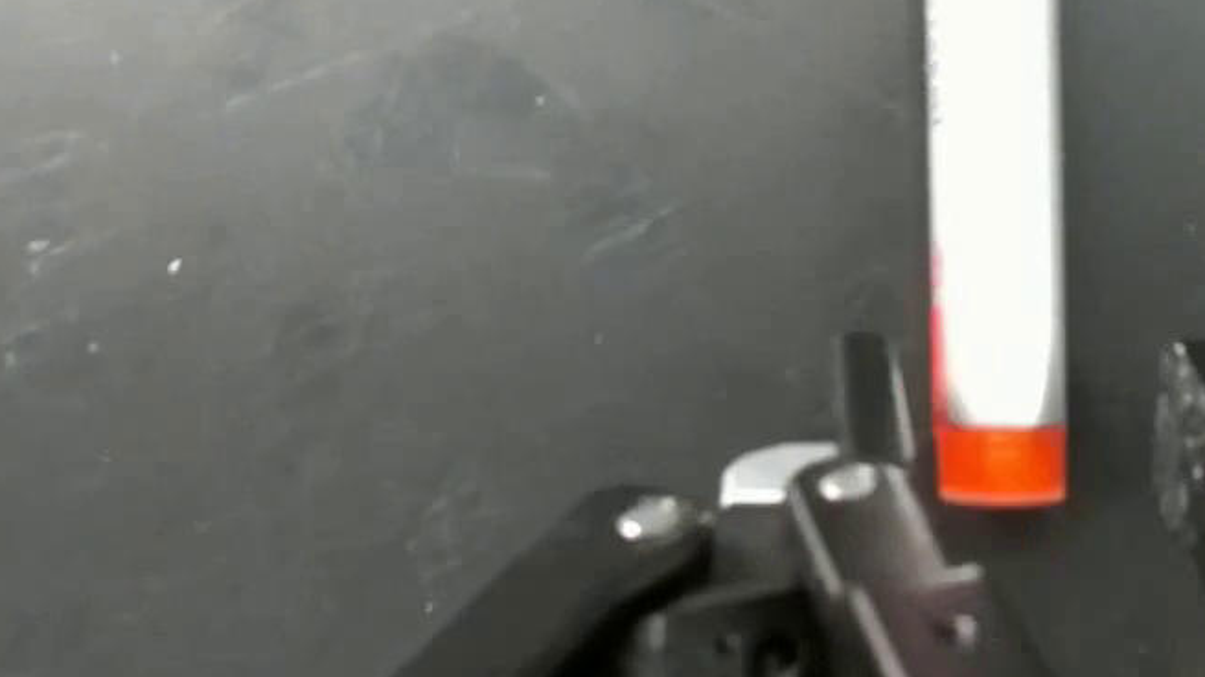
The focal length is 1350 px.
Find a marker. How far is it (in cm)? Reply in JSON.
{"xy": [990, 103], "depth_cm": 17.0}
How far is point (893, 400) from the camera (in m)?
0.149
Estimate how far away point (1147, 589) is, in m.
0.178
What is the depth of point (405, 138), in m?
0.180
